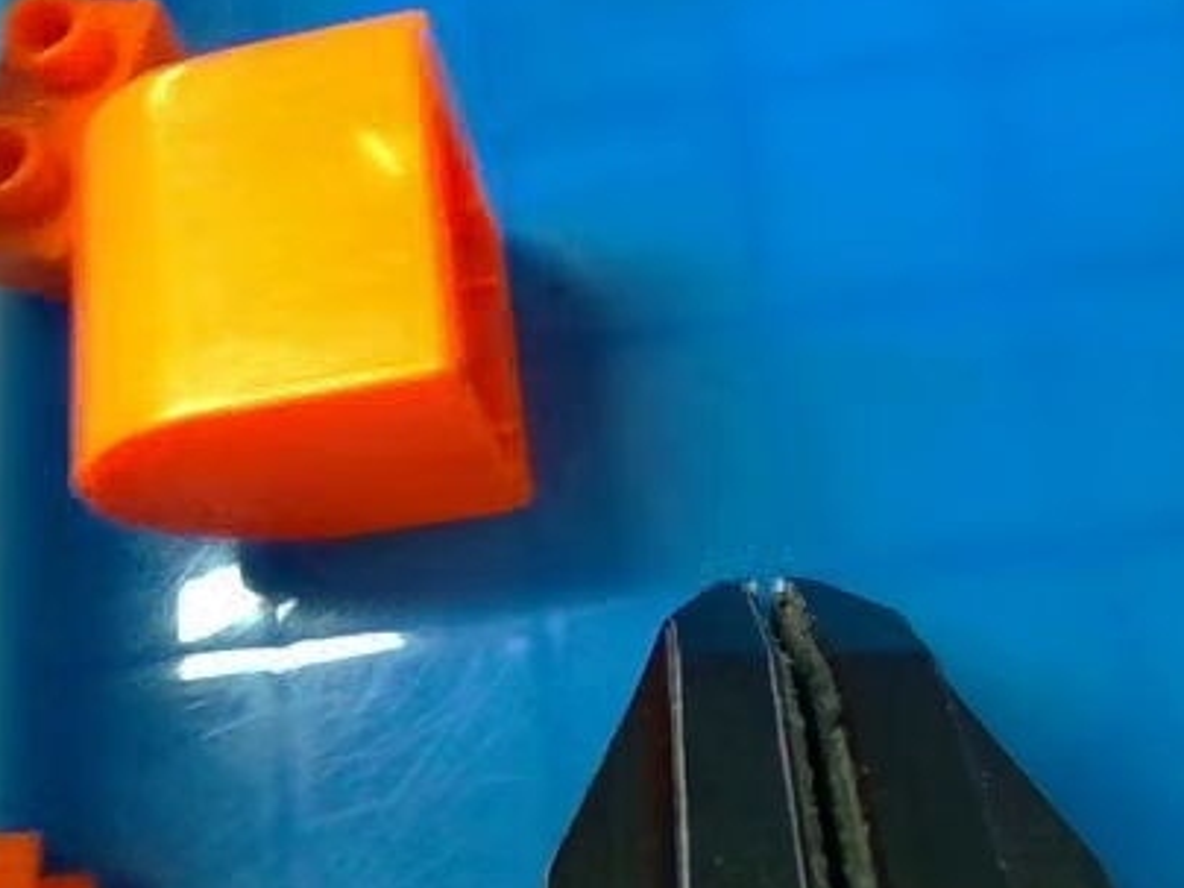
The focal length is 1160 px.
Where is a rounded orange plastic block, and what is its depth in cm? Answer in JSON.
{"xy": [291, 309], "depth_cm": 9.2}
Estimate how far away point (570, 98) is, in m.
0.127
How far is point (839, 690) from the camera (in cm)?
7.5
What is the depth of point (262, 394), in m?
0.090
